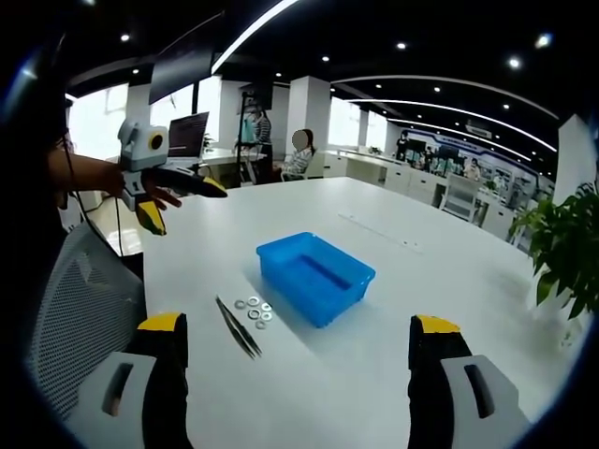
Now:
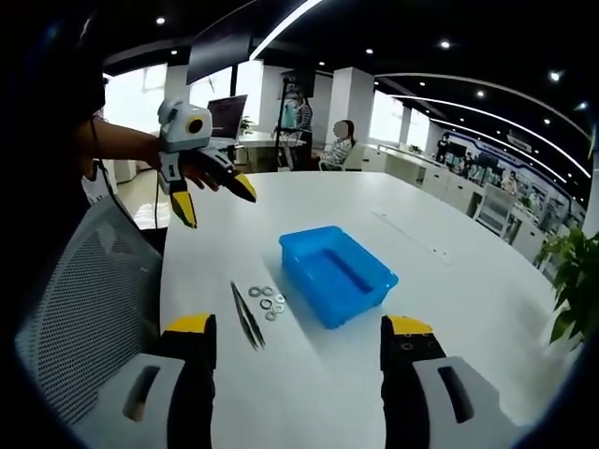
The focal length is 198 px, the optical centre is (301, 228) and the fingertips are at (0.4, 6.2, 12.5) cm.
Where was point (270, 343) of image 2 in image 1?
[266, 351]
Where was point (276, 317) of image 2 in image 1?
[266, 325]
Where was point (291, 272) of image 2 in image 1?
[272, 281]
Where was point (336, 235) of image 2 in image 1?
[310, 240]
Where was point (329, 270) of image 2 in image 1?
[308, 274]
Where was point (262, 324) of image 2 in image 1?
[254, 333]
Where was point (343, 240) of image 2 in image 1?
[317, 244]
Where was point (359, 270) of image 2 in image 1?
[337, 270]
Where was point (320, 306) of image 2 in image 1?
[306, 308]
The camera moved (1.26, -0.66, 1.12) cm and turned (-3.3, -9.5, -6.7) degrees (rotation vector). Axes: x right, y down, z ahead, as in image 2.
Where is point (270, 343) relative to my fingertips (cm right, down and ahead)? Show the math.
Match in image 1: (266, 351)
Lens distortion: too large to triangulate
Depth by eye ≈ 21.1 cm
Right of the camera ≈ -3.7 cm
Down from the camera ≈ 14.1 cm
Offset = (right, down, depth) - fingertips = (-3.7, 14.1, 21.1) - (0.4, 6.2, 12.5) = (-4.1, 7.9, 8.6) cm
Would the fingertips close on that exact spot? no
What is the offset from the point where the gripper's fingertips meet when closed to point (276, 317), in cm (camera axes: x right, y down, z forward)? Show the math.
Match in image 1: (266, 325)
Lens distortion: too large to triangulate
Depth by eye ≈ 24.7 cm
Right of the camera ≈ -3.3 cm
Down from the camera ≈ 12.0 cm
Offset = (right, down, depth) - fingertips = (-3.3, 12.0, 24.7) - (0.4, 6.2, 12.5) = (-3.7, 5.8, 12.2) cm
Would the fingertips close on that exact spot? no
